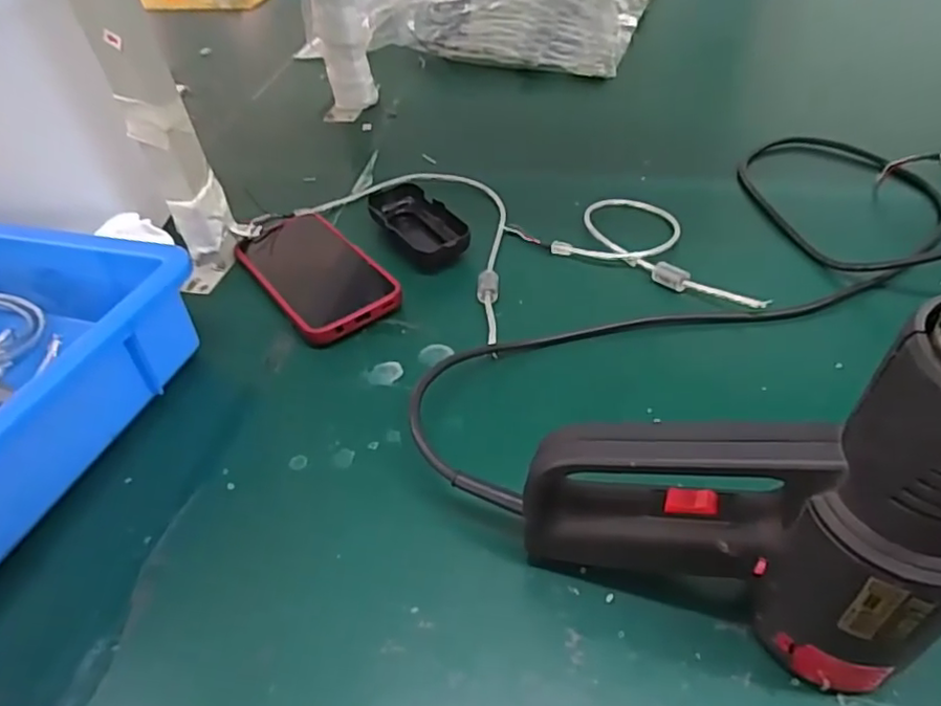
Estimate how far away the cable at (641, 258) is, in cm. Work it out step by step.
Edges: (506, 226), (766, 307)
True span ≈ 22.7 cm
Apparent span = √((766 − 506)² + (307 − 226)²) = 272 px
Focal length ≈ 640 px
Distance = focal length × true span ÷ apparent span = 640 × 22.7 ÷ 272 = 53.4 cm
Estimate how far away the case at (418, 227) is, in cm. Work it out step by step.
Edges: (384, 189), (455, 261)
True span ≈ 8.8 cm
Apparent span = √((455 − 384)² + (261 − 189)²) = 101 px
Distance = focal length × true span ÷ apparent span = 640 × 8.8 ÷ 101 = 55.8 cm
